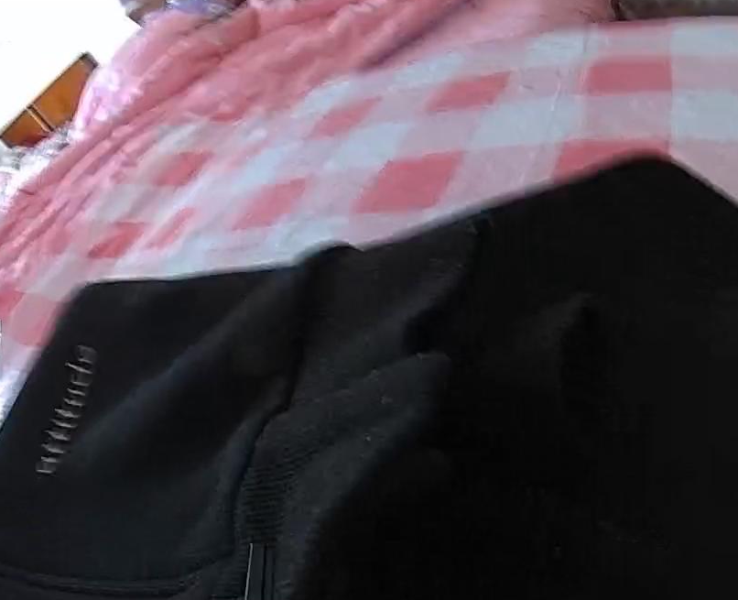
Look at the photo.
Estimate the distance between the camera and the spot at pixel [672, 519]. 112 millimeters
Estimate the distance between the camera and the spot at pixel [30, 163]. 2767 millimeters
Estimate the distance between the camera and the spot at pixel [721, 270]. 144 millimeters
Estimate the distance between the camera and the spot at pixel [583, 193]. 174 millimeters
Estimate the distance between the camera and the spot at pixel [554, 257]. 165 millimeters
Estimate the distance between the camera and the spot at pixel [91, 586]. 148 millimeters
